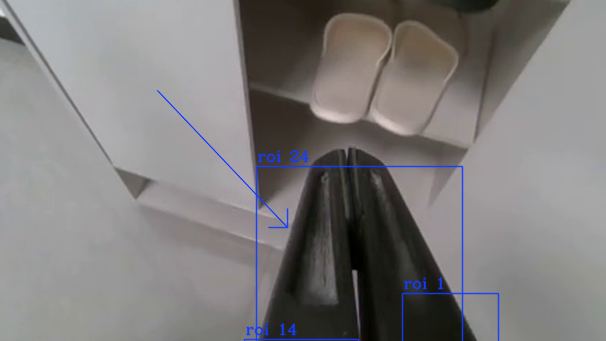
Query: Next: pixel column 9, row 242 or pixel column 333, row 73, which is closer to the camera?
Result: pixel column 333, row 73
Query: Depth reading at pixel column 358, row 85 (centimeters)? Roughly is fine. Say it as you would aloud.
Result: fifty-eight centimetres
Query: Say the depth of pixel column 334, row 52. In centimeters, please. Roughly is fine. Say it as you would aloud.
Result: sixty centimetres
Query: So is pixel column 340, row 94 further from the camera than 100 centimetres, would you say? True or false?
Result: false
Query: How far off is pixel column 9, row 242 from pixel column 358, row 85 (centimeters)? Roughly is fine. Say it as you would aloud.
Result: seventy-two centimetres
